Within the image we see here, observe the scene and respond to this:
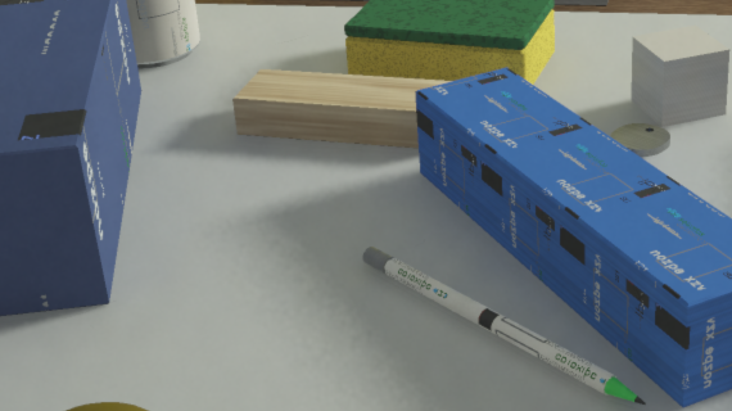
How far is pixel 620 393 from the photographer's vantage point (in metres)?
0.433

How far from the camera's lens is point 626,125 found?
606 mm

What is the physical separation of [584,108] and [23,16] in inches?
10.31

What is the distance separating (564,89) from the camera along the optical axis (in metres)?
0.653

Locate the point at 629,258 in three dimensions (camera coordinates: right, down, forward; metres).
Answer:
(0.087, 0.018, 0.437)

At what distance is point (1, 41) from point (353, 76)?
0.162 meters

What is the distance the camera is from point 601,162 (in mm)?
496

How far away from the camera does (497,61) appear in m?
0.640

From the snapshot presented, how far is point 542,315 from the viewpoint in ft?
1.586

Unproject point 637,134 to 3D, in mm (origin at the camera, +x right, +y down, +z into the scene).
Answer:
(122, -32, 597)

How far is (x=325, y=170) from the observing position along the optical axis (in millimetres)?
597

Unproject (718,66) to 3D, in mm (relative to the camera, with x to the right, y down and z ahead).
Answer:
(161, -64, 602)

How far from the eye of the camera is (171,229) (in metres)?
0.560

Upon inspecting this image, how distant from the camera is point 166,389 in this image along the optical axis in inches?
18.20
